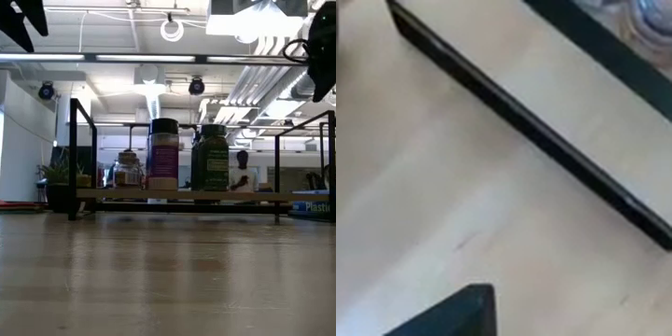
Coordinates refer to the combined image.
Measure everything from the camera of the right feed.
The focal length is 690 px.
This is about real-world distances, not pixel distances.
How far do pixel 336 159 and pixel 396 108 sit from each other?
43 millimetres

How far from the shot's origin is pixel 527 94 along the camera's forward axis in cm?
35.2

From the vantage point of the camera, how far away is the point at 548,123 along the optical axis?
0.350 metres

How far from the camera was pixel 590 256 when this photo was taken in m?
0.378

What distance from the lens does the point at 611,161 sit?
344 millimetres

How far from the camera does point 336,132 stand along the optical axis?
0.396m

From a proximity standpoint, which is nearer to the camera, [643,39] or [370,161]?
[643,39]

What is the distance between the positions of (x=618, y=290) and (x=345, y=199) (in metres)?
0.158

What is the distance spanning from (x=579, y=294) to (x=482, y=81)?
0.419ft

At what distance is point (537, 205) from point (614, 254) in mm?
51

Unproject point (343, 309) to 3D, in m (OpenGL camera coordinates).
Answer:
(-0.084, -0.076, -0.375)

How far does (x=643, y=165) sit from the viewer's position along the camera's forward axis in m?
0.343

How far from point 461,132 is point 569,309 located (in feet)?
0.382

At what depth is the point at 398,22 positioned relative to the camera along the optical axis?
38.8 centimetres

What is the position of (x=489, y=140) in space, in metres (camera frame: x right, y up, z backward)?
(-0.007, 0.015, -0.393)

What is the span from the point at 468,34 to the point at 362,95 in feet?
0.256

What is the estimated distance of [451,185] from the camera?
1.273 feet

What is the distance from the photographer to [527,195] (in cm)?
38.6

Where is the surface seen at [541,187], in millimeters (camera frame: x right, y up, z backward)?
(22, -11, -387)
